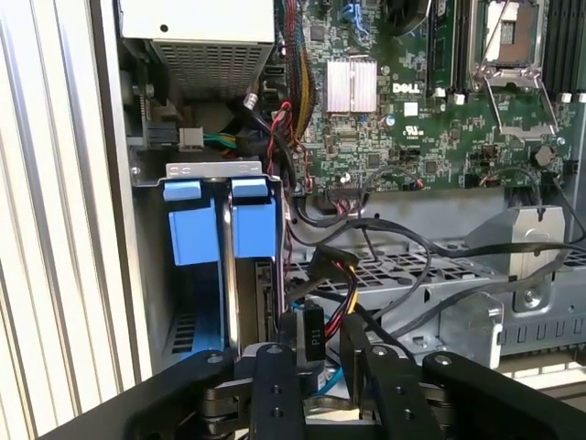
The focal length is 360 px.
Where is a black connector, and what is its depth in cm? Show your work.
Pixel: (322, 268)
Edges: (329, 279), (338, 249)
Apparent span = sqrt((338 - 329)^2 + (279 - 249)^2) = 31 px
Real span: about 1.7 cm
Depth = focal length * real span / apparent span = 360 * 1.7 / 31 = 19.7 cm
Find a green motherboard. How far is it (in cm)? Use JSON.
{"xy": [446, 142], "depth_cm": 34.2}
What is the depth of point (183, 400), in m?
0.095
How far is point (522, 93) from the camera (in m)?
0.349
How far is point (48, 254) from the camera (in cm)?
30.7
